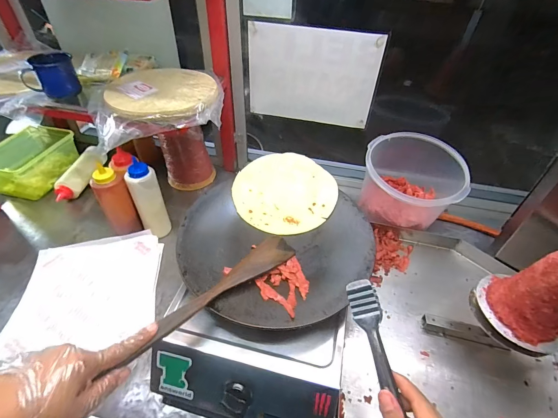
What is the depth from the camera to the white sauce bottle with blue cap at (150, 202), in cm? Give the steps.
Edges: (133, 157), (165, 236)
Physical size across the line of sight ≈ 18.8 cm
Apparent size = √((165 − 133)² + (236 − 157)²) = 85 px
Focal length ≈ 310 px
Depth = focal length × physical size ÷ apparent size = 310 × 18.8 ÷ 85 = 68.6 cm
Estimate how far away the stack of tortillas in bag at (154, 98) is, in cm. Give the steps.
Edges: (92, 118), (223, 89)
Physical size across the line of sight ≈ 27.8 cm
Apparent size = √((223 − 92)² + (118 − 89)²) = 134 px
Depth = focal length × physical size ÷ apparent size = 310 × 27.8 ÷ 134 = 64.3 cm
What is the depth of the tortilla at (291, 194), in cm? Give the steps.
Edges: (231, 193), (339, 193)
Physical size across the line of sight ≈ 21.7 cm
Apparent size = 339 − 231 = 108 px
Depth = focal length × physical size ÷ apparent size = 310 × 21.7 ÷ 108 = 62.3 cm
